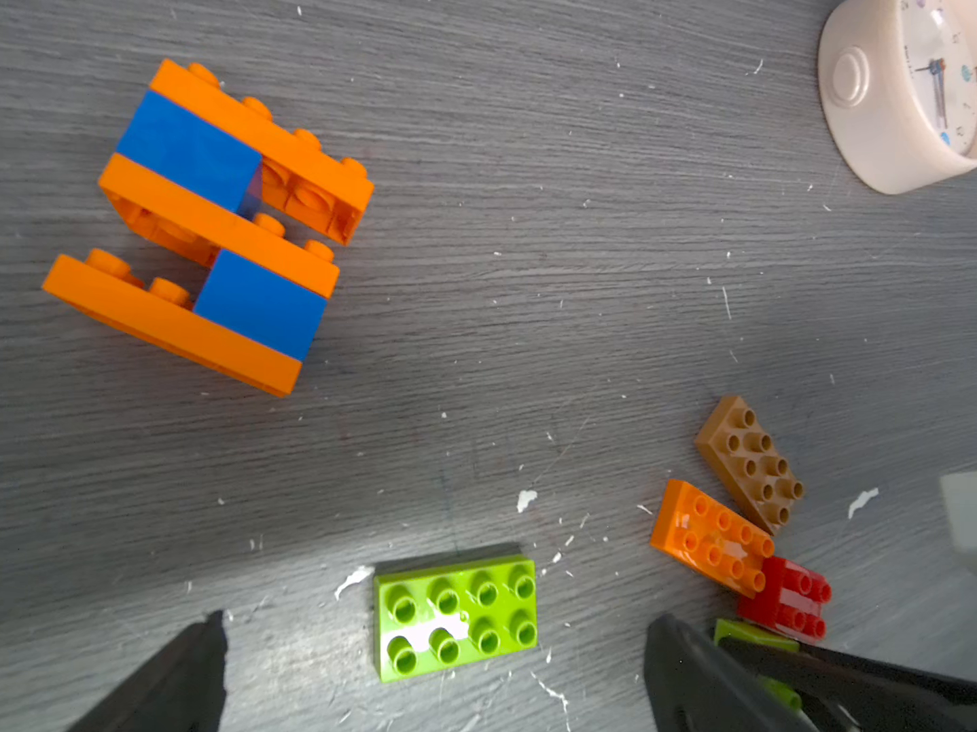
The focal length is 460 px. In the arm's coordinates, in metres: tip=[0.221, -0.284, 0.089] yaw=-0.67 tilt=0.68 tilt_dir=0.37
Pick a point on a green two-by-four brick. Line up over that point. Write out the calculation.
Green two-by-four brick: at (454, 617)
Going straight down, the gripper lands at: (346, 565)
Gap right in the image ≈ 0.038 m
Gap up in the image ≈ -0.019 m
Image right, in the arm's axes = (cos(yaw), sin(yaw)) = (cos(-0.67), sin(-0.67)) = (0.784, -0.621)
Image up, in the arm's axes = (-sin(yaw), cos(yaw)) = (0.621, 0.784)
Move = gap right × image right + gap up × image up = 0.038 × (0.784, -0.621) + (-0.019) × (0.621, 0.784) = (0.018, -0.038) m
Goal = tip + move = (0.221, -0.284) + (0.018, -0.038) = (0.239, -0.322) m
Length of the move = √(0.018² + (-0.038)²) = 0.042 m
Lined up before the move (within 0.02 m)? 0.042 ≥ 0.02, so no
